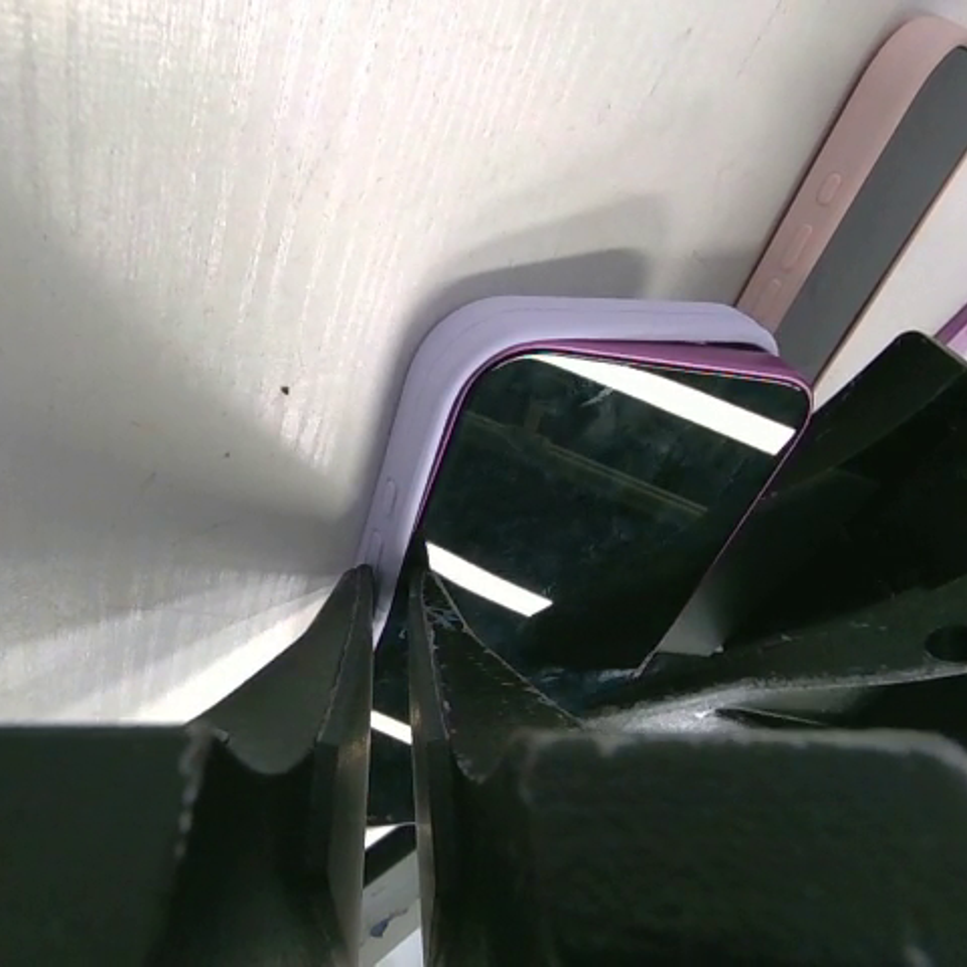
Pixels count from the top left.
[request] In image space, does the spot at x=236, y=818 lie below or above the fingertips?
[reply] In the image, the spot at x=236, y=818 is below the fingertips.
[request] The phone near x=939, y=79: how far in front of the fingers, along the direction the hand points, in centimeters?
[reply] 9.3 centimeters forward.
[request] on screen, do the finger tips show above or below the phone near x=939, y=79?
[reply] In the picture, the finger tips are below the phone near x=939, y=79.
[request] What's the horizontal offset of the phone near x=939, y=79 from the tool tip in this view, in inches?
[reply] Probably 4.6 inches to the right.
